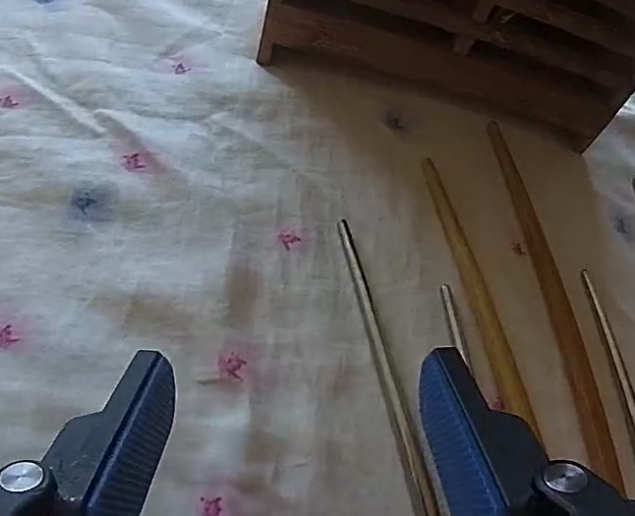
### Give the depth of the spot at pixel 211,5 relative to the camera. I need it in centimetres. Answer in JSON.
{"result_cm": 21.7}

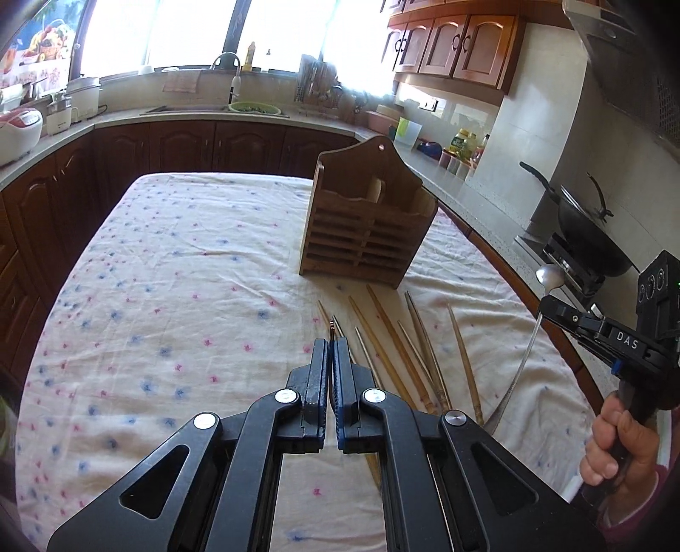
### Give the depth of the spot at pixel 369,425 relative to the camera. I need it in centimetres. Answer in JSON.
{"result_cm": 6.6}

